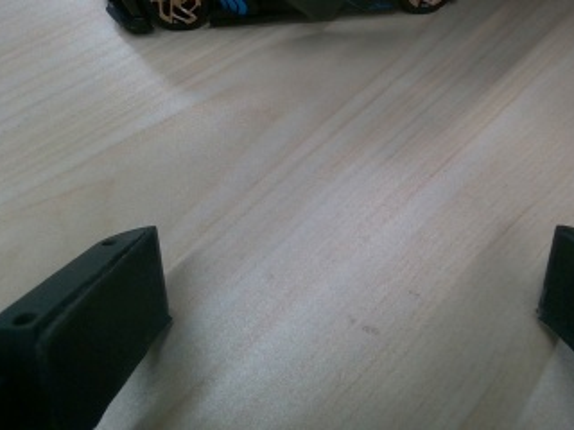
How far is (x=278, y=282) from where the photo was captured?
0.334 feet

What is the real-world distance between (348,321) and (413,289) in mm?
19

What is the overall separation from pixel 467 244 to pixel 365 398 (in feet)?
0.160

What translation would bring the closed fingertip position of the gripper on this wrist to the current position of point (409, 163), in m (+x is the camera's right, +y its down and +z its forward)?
(0.020, -0.023, 0.003)

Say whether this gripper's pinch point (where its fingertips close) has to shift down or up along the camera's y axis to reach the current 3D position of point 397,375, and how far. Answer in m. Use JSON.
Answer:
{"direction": "down", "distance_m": 0.030}

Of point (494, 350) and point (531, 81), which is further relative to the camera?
point (531, 81)

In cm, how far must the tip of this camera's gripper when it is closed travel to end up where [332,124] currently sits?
3.8

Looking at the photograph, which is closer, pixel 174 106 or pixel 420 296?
pixel 420 296

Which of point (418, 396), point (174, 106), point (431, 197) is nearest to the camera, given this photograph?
point (418, 396)

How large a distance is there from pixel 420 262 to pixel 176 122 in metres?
0.087

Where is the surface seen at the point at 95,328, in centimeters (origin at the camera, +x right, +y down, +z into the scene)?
(-3.1, 1.8, 6.5)

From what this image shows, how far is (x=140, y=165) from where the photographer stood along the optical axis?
12.1cm

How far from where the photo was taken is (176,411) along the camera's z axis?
0.296ft

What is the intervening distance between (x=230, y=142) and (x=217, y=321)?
5.5 centimetres

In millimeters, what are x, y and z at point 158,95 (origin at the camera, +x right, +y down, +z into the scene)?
(-43, -40, 133)

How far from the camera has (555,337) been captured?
9.1cm

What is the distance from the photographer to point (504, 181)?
0.363ft

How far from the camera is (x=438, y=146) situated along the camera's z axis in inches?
4.63

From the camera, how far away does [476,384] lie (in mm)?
88

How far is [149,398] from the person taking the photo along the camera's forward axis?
0.301 feet

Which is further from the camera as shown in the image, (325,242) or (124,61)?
(124,61)

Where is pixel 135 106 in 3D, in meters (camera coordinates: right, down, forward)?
(-0.050, -0.036, 0.132)

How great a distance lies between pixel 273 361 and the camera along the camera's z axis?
0.093 meters

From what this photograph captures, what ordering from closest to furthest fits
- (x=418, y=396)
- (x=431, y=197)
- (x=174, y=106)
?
1. (x=418, y=396)
2. (x=431, y=197)
3. (x=174, y=106)

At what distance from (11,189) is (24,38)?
0.217 feet

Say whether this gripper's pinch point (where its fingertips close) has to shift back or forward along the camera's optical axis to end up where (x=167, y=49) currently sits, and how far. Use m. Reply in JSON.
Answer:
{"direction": "forward", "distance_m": 0.030}
